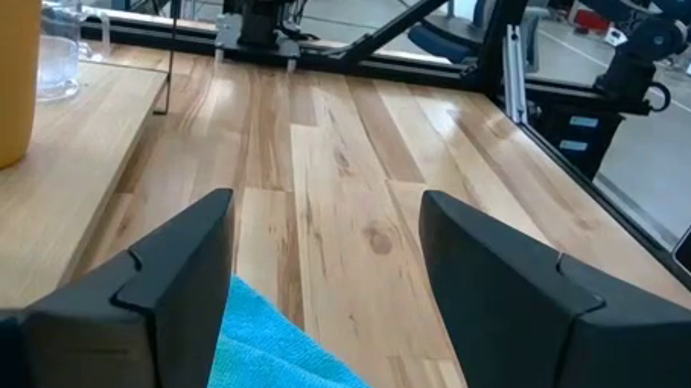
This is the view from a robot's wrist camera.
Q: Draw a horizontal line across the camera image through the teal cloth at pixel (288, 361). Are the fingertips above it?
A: Yes.
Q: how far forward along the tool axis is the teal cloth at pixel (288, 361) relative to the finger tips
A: It's 10.3 centimeters.
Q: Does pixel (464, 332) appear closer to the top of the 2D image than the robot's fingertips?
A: No.
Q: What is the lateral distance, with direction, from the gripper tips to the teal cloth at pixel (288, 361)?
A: Roughly 1.2 centimeters left for the teal cloth at pixel (288, 361).
